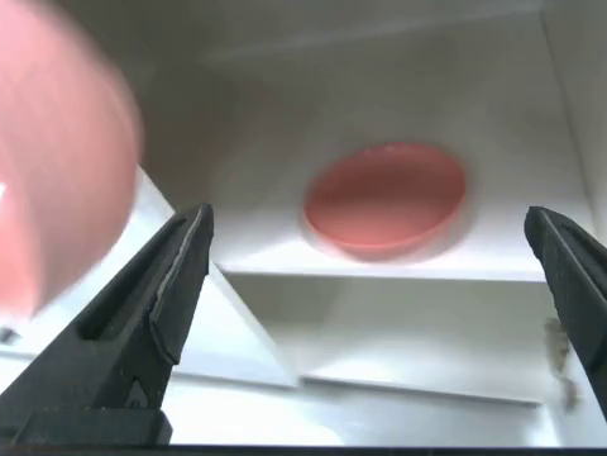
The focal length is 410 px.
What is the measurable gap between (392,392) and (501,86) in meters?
0.514

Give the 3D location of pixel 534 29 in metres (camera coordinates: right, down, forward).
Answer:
(0.352, -0.303, 0.592)

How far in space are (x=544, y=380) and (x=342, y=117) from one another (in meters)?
0.451

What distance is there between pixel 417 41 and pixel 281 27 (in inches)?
9.68

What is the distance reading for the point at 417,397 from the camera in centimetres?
67.9

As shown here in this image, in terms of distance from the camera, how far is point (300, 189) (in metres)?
0.508

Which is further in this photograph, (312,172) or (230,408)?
(230,408)

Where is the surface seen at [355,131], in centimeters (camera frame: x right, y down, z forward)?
(7.3, -13.3, 55.8)

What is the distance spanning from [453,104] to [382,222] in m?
0.236

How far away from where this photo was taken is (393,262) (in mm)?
380

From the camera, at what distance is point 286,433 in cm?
71.8

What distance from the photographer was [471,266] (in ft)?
1.173

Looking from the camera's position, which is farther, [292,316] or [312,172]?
[292,316]

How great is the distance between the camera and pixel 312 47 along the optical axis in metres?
0.755

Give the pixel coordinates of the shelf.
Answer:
(471, 274)

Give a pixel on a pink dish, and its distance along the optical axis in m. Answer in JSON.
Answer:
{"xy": [385, 196], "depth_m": 0.435}

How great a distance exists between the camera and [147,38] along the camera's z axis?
796 mm

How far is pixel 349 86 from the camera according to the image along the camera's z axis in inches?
25.13

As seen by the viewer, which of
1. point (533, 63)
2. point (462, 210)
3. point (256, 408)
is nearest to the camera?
point (462, 210)
